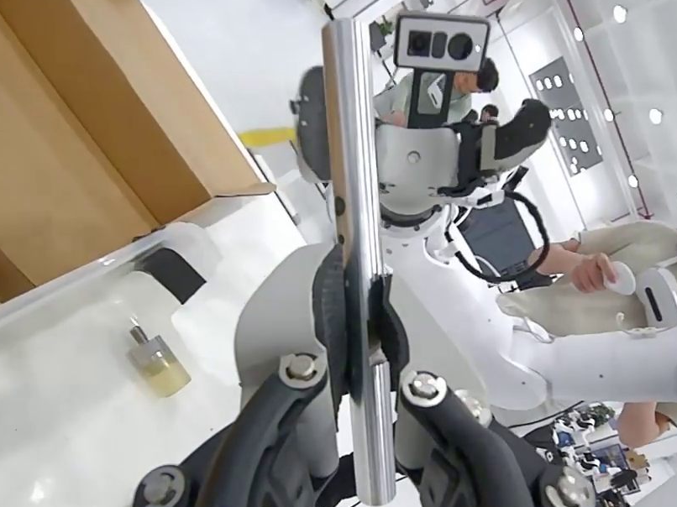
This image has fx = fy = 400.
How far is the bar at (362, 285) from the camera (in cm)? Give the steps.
True span ≈ 15.3 cm
Edges: (344, 19), (377, 505)
Span in pixels = √((377 - 344)² + (505 - 19)²) = 487 px
Distance = focal length × true span / span in pixels = 400 × 15.3 / 487 = 12.6 cm
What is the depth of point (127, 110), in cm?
36.3
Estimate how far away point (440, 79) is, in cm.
29.8
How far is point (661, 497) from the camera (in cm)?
32.3
